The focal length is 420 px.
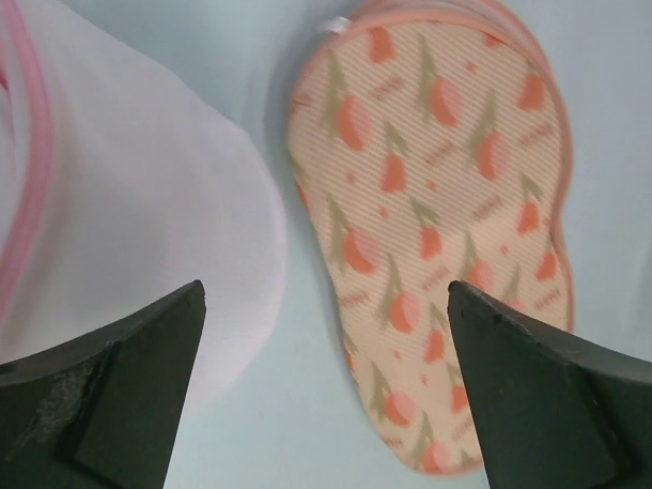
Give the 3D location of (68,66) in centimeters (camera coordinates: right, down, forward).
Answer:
(-11.2, -7.7, 18.0)

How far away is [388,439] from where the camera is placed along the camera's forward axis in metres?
0.29

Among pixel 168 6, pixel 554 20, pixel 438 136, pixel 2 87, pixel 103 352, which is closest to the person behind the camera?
pixel 103 352

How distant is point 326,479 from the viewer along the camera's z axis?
0.31m

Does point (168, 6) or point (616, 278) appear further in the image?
point (616, 278)

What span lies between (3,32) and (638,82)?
44.1cm

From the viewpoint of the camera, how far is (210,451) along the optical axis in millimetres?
275

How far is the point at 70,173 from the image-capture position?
0.18 meters

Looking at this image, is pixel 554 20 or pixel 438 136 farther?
pixel 554 20

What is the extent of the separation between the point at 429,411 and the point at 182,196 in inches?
8.55

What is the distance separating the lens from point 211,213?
195 millimetres

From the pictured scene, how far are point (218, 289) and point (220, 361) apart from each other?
0.135ft

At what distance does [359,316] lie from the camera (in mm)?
258

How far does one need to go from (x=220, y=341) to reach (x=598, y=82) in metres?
0.35

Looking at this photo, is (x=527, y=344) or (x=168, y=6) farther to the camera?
(x=168, y=6)

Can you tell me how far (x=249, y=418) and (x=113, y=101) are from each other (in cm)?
20.9

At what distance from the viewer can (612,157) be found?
1.172 feet

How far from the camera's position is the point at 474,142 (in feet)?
0.84

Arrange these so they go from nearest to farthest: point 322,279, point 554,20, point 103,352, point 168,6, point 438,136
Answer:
point 103,352
point 168,6
point 438,136
point 322,279
point 554,20

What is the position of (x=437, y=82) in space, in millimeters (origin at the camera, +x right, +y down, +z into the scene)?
(65, -96, 245)

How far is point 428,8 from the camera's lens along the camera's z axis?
23.8 cm

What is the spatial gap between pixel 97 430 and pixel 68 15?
0.601ft

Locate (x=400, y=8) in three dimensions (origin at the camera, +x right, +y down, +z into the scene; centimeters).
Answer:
(4.3, -13.7, 23.9)
